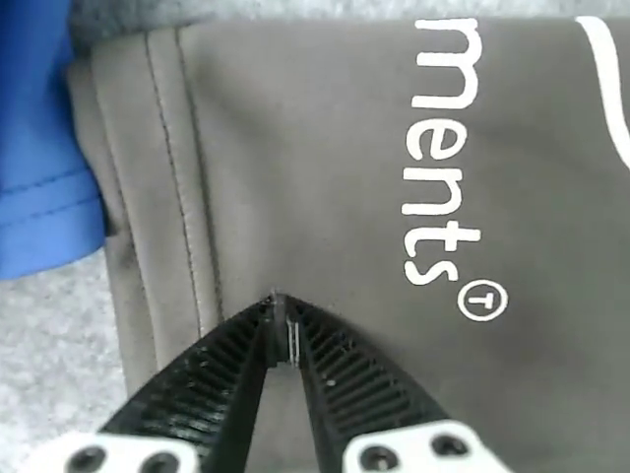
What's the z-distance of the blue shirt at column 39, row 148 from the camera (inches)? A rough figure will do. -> Estimated at 4 inches.
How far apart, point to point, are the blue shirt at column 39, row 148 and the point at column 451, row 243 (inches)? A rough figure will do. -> I'd say 4 inches.
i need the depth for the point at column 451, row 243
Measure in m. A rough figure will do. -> Its depth is about 0.12 metres.
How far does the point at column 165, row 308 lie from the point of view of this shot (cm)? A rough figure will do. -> The camera is 12 centimetres from the point at column 165, row 308.
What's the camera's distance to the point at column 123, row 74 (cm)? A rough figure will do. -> 10 centimetres, roughly.
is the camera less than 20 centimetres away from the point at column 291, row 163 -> Yes
